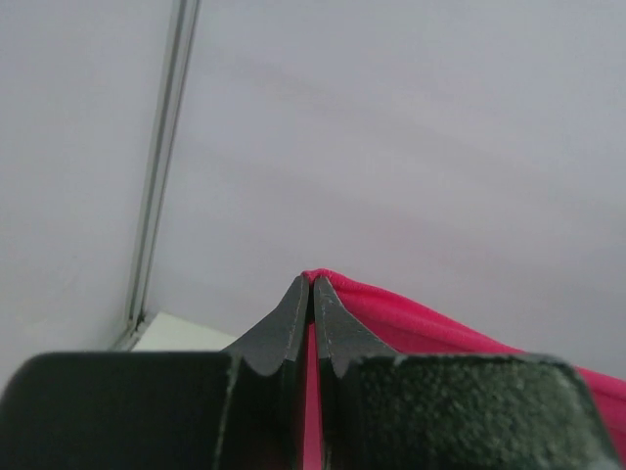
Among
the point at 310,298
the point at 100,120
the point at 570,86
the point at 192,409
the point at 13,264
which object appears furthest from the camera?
the point at 570,86

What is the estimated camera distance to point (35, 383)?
0.033 meters

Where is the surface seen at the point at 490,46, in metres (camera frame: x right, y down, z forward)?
(0.266, -0.295, 0.577)

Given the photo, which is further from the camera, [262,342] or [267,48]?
[267,48]

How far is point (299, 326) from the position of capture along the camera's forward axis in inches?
3.74

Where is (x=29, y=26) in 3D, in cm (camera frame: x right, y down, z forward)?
(-25.6, -19.2, 34.1)

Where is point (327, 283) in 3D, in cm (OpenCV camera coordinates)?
(0.4, 1.5, 13.5)

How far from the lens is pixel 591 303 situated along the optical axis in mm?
758

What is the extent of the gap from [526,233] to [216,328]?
2.227 feet

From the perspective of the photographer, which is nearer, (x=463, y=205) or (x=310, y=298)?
(x=310, y=298)

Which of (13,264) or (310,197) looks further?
(310,197)

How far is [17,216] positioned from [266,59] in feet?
1.366

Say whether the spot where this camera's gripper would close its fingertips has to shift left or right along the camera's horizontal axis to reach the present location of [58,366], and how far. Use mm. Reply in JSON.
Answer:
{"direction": "left", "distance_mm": 21}

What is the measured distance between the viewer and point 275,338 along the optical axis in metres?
0.086

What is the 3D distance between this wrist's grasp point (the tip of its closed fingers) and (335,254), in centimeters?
61.7

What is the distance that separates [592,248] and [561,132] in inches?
9.32

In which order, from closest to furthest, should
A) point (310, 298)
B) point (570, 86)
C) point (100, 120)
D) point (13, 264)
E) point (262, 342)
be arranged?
point (262, 342), point (310, 298), point (13, 264), point (100, 120), point (570, 86)

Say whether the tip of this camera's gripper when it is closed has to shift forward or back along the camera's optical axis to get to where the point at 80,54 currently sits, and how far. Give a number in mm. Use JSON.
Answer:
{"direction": "forward", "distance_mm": 267}

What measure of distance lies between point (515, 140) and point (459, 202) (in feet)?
0.444

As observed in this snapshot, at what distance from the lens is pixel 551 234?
0.704 metres

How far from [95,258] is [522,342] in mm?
848

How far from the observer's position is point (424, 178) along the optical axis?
0.681 m

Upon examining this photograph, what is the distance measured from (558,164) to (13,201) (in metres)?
0.775

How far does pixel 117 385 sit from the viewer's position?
33 mm

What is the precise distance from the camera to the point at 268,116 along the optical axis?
25.92 inches

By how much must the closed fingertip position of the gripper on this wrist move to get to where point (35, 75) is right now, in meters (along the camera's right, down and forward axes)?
(-0.266, -0.175, 0.215)

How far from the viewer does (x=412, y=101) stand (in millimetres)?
624
